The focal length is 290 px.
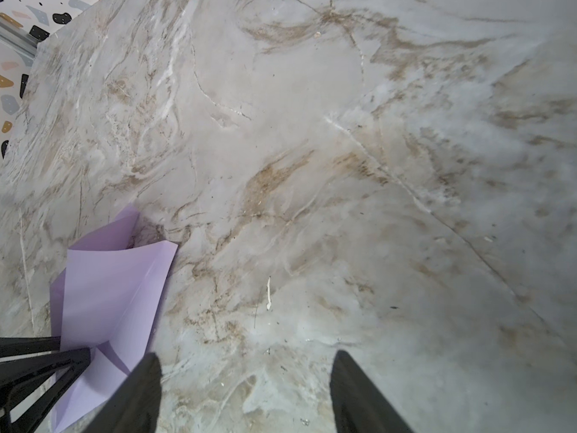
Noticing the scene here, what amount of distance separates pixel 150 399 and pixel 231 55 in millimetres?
258

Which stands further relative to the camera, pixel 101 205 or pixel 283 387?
pixel 101 205

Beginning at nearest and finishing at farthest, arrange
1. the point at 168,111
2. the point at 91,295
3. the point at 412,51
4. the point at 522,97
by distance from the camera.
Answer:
the point at 522,97, the point at 412,51, the point at 91,295, the point at 168,111

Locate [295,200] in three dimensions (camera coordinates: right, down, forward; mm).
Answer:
(3, -10, 198)

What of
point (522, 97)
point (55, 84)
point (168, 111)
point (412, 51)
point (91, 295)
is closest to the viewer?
point (522, 97)

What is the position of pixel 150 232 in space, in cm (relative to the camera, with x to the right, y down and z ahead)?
(-13.0, 1.4, 25.5)

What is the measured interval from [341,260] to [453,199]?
0.064m

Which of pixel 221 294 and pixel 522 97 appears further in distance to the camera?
pixel 221 294

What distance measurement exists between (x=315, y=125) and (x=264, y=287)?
0.361ft

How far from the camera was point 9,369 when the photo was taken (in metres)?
0.175

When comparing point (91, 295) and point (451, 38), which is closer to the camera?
point (451, 38)

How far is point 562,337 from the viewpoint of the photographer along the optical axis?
0.136 meters

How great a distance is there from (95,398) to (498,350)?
29.3 centimetres

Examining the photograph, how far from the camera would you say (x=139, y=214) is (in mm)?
267

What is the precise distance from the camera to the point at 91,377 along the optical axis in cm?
24.2

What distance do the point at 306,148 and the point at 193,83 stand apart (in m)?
0.150

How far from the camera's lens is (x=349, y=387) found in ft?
0.270

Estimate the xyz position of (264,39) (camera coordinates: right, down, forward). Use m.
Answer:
(-0.022, -0.143, 0.242)

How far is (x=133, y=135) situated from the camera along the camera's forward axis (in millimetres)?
299

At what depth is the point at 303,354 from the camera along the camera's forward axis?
0.176 metres

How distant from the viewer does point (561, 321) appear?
137 millimetres

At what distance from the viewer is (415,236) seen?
0.165 meters

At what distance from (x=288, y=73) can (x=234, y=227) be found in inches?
4.72
